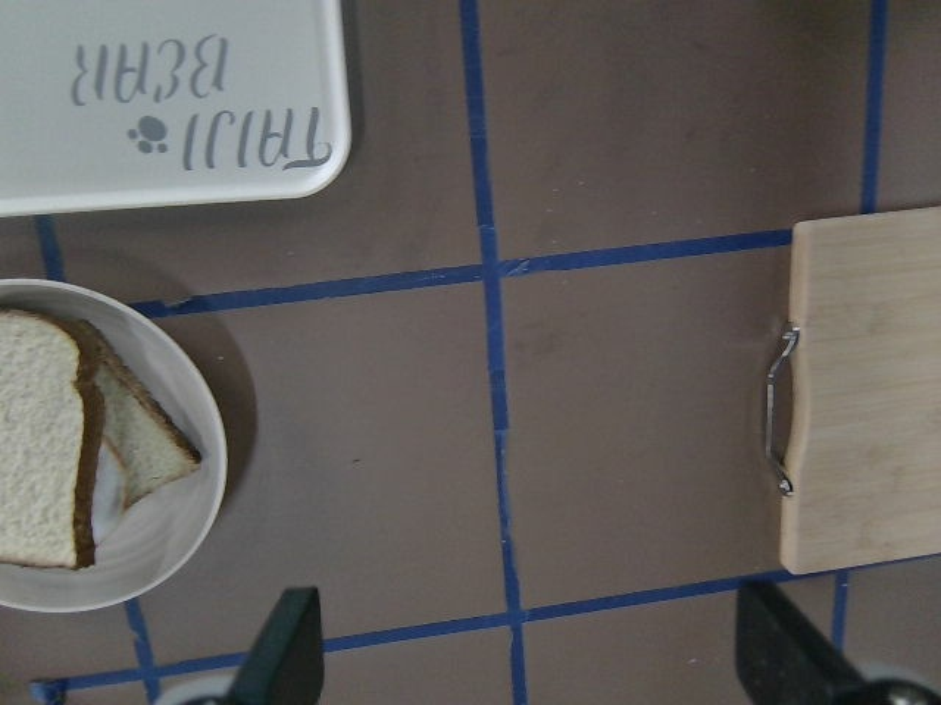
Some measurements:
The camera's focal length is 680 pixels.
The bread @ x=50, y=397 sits 31 centimeters from the gripper's fingertips.
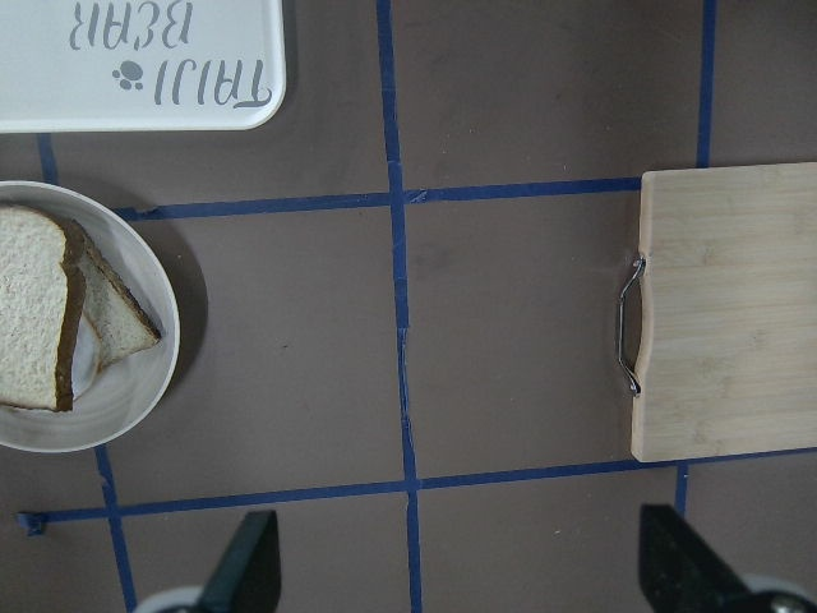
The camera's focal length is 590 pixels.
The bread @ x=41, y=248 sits 36 centimeters from the gripper's fingertips.
